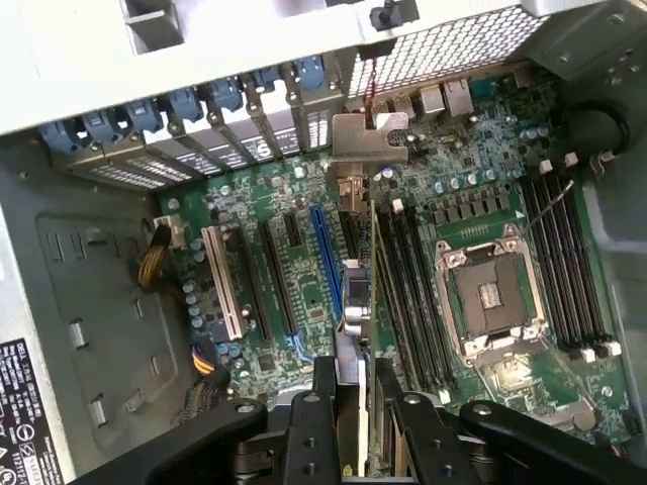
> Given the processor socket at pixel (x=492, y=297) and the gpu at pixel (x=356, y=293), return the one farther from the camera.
The processor socket
